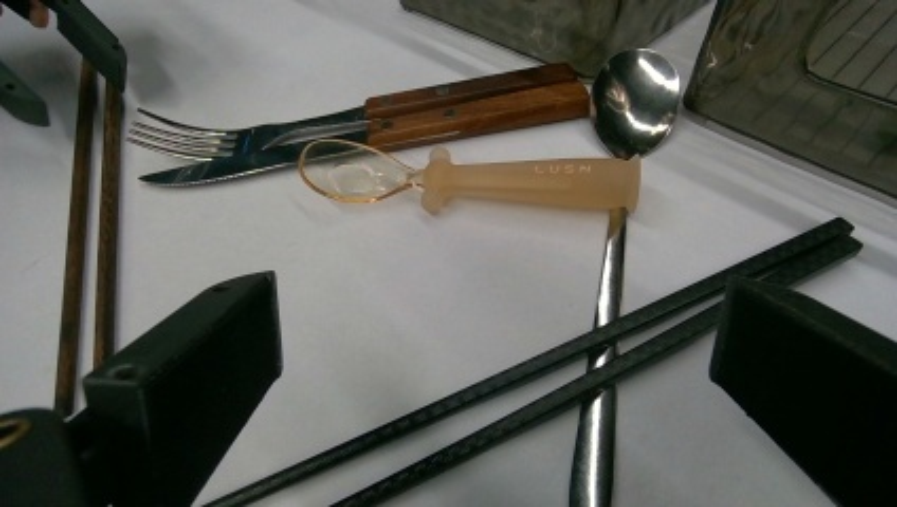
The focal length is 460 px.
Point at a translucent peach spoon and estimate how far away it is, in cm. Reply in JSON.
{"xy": [529, 182], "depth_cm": 16.5}
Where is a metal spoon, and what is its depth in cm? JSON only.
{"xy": [635, 89], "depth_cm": 18.5}
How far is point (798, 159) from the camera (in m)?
0.172
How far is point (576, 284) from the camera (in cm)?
15.2
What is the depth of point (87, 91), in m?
0.265
